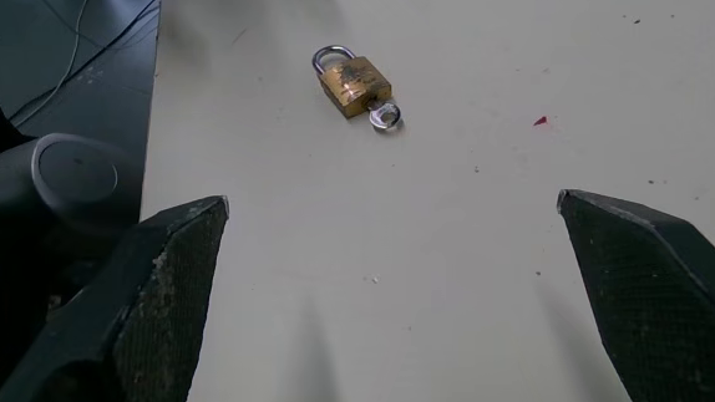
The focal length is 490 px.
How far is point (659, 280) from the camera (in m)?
0.070
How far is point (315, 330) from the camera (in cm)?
14.3
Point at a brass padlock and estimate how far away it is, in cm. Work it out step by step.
Location: (355, 86)
Endpoints: (337, 106), (375, 68)
Size in pixels = √((375 - 337)² + (106 - 68)²) = 54 px
True size ≈ 2.2 cm
Depth = focal length · true size / size in pixels = 490 · 2.2 / 54 = 20.0 cm
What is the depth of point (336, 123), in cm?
19.0
